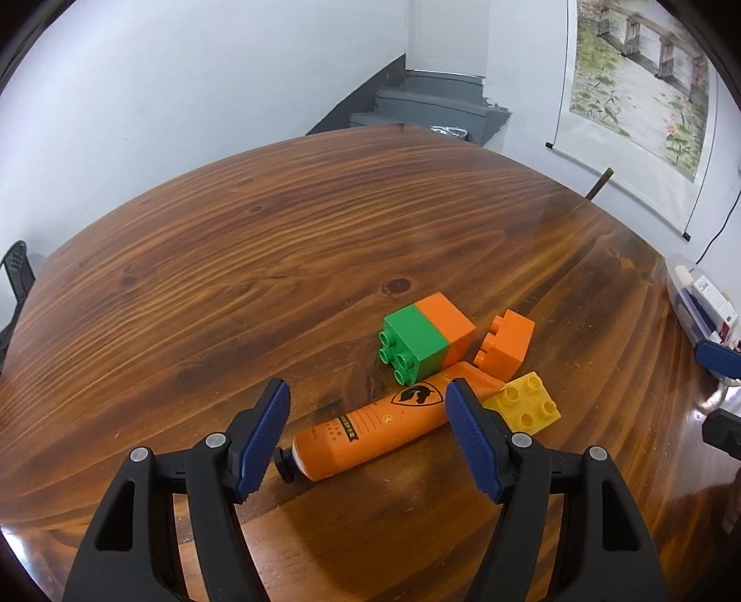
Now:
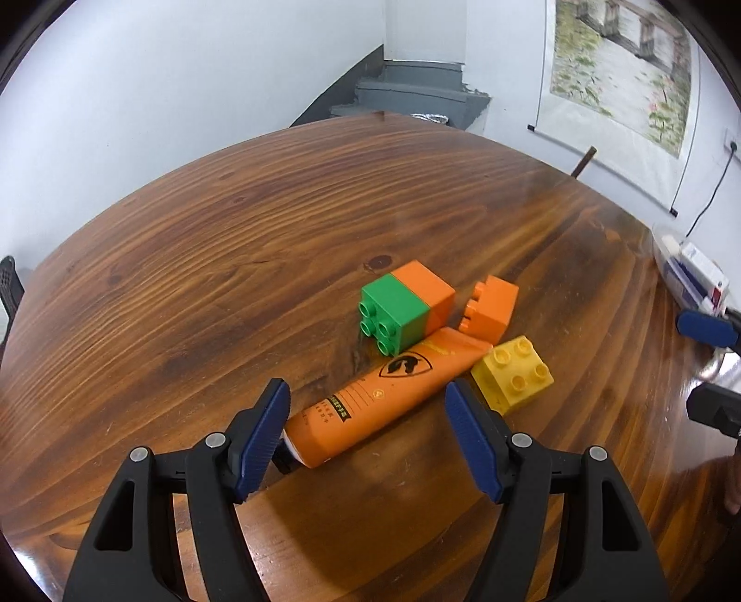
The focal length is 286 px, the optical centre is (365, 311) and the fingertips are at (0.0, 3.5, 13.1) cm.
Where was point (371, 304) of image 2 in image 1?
[392, 335]
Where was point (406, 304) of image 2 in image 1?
[426, 339]
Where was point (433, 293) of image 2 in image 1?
[454, 329]
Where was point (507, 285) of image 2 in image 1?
[524, 320]
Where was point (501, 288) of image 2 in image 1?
[518, 323]
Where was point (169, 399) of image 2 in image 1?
[182, 411]
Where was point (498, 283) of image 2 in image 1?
[515, 317]
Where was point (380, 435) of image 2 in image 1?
[389, 459]
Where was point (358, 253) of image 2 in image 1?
[377, 275]
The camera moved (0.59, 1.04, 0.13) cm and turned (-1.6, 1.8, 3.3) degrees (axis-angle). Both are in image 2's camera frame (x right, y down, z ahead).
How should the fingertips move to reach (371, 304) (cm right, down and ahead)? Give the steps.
Same point in image 1: (392, 335)
Lens distortion: small
With the camera's turn undone = (392, 335) rotated by (1.6, -1.8, -3.3) degrees = (384, 326)
Shift in y = 326 - 304 = 22 px
Pixels from centre = 326 - 311 = 15 px
Depth = (focal length · move down - pixels from centre · move ahead) / shift = (286 · 1.04 - 15 · 0.13) / 22 = (297.44 - 1.95) / 22 = 295.49 / 22 = 13.4 cm
Right of the camera = (x - centre x) · depth / focal length = (371 - 365) · 13.4 / 286 = 0.3 cm
Down from the camera = (y - centre y) · depth / focal length = (304 - 311) · 13.4 / 286 = -0.3 cm
Offset = (right, down, depth) - fingertips = (0.3, -0.3, 13.4) - (0.0, 3.5, 13.1) = (0.3, -3.8, 0.3) cm
Is that point where the fingertips would close? no
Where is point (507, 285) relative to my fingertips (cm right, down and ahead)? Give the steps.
Same point in image 1: (524, 320)
Lens distortion: too large to triangulate
Estimated depth ≈ 14.5 cm
Right of the camera ≈ 7.9 cm
Down from the camera ≈ -1.5 cm
Offset = (right, down, depth) - fingertips = (7.9, -1.5, 14.5) - (0.0, 3.5, 13.1) = (7.9, -5.0, 1.4) cm
Is that point where the fingertips would close? no
